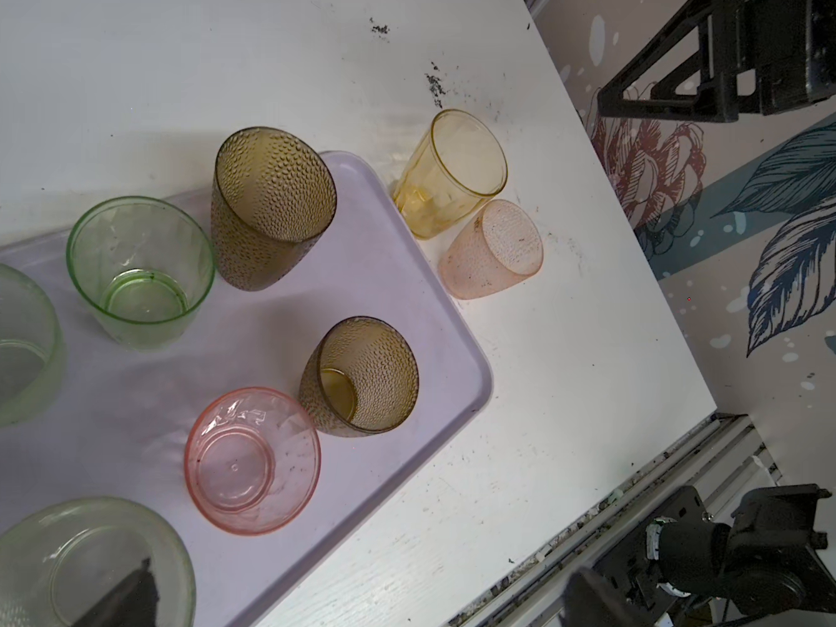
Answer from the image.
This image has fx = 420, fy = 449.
[request] With the amber tumbler seen at 275,187 as the reference, is the tray seen at 105,442 to its left or right in the image?
[reply] Left.
[request] I need the image direction: is the amber tumbler seen at 275,187 up or down from the tray seen at 105,442 in this shot?
[reply] Up.
